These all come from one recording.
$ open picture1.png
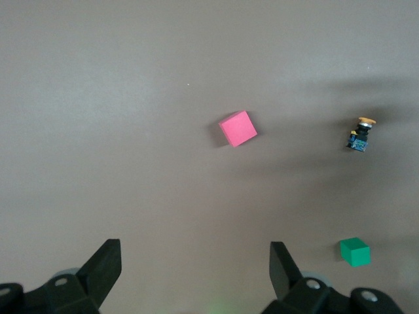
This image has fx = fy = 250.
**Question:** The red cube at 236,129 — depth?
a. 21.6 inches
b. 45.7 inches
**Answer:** a.

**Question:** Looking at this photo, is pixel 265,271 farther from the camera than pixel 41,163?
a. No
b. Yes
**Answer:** b.

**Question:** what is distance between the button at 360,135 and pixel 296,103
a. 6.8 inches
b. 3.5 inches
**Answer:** a.

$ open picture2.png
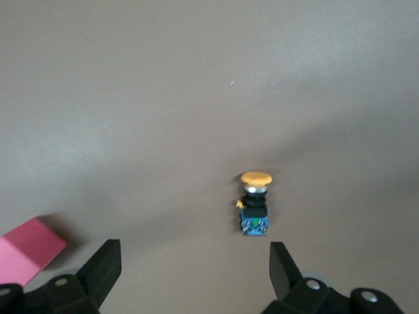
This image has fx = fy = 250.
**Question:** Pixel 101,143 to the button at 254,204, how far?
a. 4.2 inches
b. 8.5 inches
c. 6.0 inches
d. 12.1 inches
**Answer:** b.

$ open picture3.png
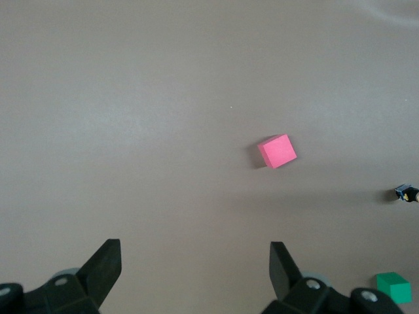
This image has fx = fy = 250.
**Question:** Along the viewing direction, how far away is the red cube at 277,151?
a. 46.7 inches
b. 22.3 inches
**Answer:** b.

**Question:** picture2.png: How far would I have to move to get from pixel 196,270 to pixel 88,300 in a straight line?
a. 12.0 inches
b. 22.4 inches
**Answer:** a.

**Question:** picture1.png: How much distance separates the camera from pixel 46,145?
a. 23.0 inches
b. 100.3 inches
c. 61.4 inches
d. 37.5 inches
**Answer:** a.

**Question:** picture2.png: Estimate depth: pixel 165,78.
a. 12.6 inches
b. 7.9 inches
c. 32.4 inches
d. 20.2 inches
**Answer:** a.

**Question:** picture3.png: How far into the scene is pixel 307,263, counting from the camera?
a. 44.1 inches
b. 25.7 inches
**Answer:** b.

